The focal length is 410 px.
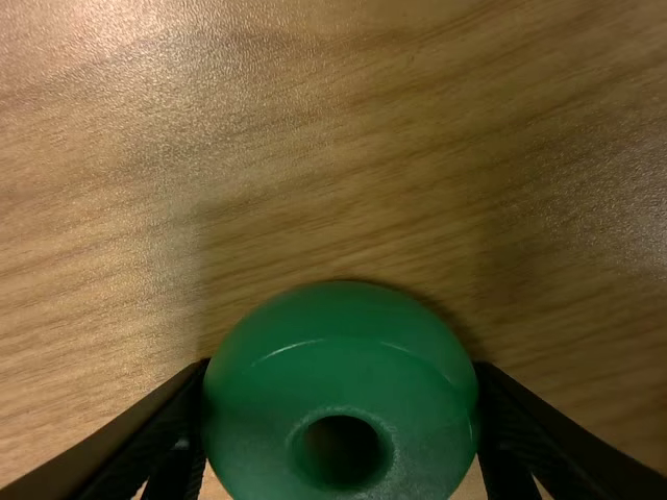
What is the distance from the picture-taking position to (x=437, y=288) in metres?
0.088

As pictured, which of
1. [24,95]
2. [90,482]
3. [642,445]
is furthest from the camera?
[642,445]

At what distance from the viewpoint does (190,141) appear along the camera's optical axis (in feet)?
0.253

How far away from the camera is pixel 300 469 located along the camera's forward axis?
0.261ft

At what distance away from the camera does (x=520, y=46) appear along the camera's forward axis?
72mm

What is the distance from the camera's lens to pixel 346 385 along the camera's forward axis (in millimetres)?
74

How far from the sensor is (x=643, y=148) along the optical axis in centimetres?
7.8

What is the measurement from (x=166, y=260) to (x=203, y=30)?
0.045 meters

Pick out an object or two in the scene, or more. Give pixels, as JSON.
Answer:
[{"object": "dark green ring", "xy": [266, 400]}]

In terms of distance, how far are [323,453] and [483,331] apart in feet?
0.143

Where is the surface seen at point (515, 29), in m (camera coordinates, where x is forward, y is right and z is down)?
(0.071, 0.031, -0.038)

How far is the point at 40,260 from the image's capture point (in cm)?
8.6

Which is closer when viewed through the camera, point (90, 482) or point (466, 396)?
point (90, 482)

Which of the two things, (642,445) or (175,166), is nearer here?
(175,166)

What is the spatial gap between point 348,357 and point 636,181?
66mm

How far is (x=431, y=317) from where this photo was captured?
3.28 inches

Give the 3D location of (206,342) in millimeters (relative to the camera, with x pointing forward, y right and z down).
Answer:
(92, -30, 21)

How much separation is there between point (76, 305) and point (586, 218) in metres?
0.110
